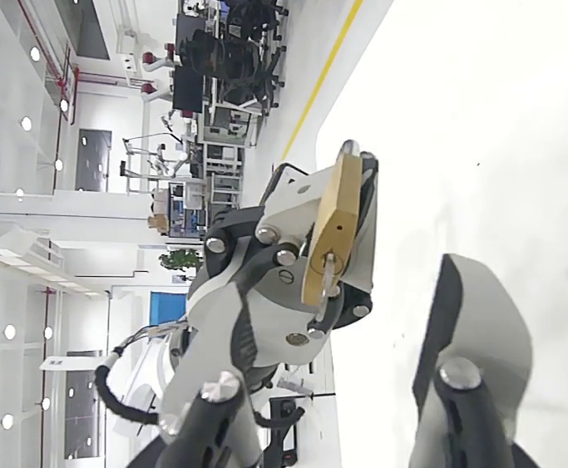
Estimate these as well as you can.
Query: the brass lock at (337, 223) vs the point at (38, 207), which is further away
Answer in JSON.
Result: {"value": "point at (38, 207)"}
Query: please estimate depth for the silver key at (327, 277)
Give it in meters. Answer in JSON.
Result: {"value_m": 0.14}
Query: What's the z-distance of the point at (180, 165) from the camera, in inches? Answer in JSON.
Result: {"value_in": 225}
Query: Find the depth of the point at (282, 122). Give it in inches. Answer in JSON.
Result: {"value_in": 163}
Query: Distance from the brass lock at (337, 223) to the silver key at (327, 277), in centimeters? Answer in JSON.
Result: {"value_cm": 2}
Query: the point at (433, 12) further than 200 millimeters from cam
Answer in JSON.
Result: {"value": true}
